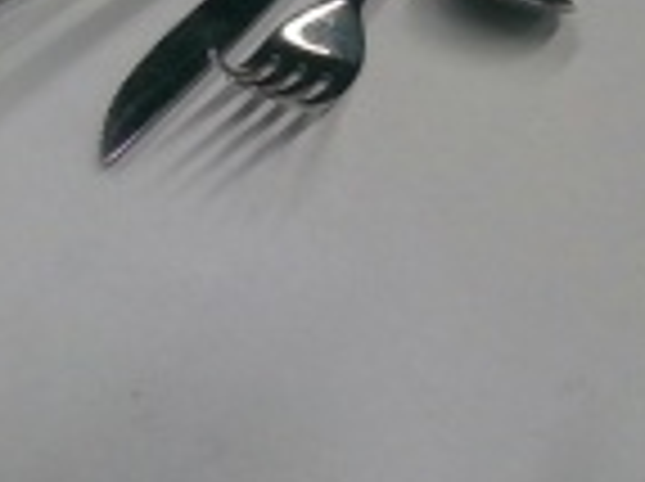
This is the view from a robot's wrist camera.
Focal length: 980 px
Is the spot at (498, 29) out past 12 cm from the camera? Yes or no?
yes
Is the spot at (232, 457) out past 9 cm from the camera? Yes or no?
yes
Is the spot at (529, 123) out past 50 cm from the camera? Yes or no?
no
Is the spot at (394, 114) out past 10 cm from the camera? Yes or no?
yes
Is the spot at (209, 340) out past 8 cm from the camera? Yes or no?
yes
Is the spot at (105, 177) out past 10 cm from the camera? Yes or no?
yes
